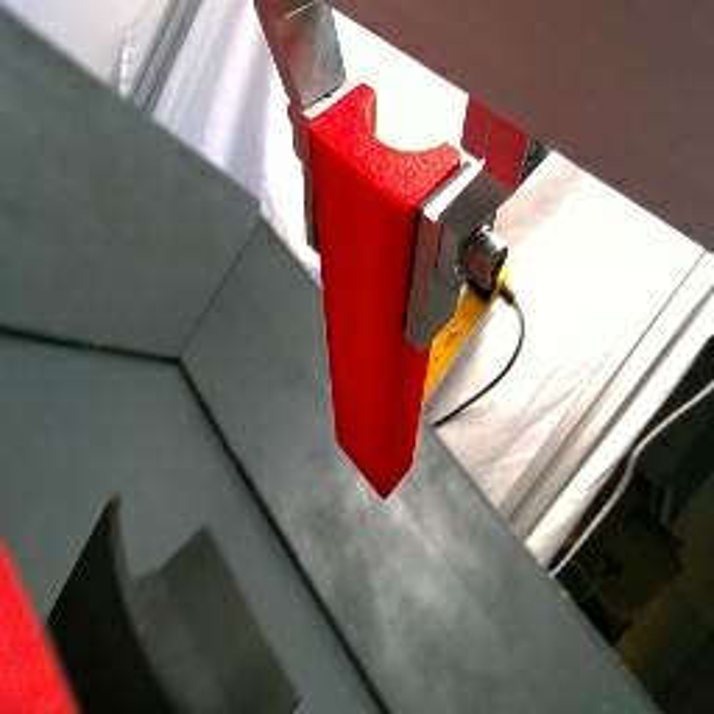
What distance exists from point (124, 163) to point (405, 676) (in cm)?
48.3

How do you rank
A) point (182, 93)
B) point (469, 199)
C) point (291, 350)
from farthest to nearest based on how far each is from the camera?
point (182, 93), point (291, 350), point (469, 199)

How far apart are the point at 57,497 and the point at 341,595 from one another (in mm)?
255

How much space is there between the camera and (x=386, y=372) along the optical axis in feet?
0.512

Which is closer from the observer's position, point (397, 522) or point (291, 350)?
point (397, 522)

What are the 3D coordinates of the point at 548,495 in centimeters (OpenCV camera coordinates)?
(24.2, 12.3, 52.6)

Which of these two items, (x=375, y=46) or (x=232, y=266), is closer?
(x=232, y=266)

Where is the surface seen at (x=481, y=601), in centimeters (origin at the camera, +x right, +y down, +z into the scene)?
(13.6, 18.6, 44.6)

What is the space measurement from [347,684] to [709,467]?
431.5 centimetres

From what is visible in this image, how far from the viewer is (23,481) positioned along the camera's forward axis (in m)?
0.298

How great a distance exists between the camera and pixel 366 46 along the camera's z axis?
2.403 ft

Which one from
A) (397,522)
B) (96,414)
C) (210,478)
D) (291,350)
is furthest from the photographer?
(291,350)

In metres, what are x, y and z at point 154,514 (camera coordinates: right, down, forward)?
(-0.161, 0.096, 0.361)

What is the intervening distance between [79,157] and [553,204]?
560mm

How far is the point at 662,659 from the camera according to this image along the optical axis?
3.492 metres

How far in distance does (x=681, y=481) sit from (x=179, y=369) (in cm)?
431.1

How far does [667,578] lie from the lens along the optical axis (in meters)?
3.135

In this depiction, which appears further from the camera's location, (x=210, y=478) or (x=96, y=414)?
(x=210, y=478)

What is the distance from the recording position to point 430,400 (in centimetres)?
62.7

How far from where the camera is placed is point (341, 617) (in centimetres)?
42.0

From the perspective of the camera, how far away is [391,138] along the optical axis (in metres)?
0.701

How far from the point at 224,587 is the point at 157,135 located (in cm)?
39.2

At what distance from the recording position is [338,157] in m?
0.117
